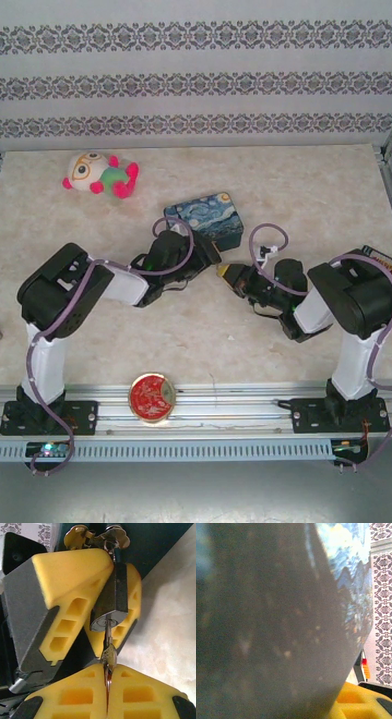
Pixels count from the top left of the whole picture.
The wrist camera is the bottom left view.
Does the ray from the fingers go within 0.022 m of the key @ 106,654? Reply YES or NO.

YES

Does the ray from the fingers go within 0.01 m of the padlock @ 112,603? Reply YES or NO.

NO

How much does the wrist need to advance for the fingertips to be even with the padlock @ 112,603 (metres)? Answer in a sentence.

To be level with the padlock @ 112,603, the gripper must still advance 0.018 m.

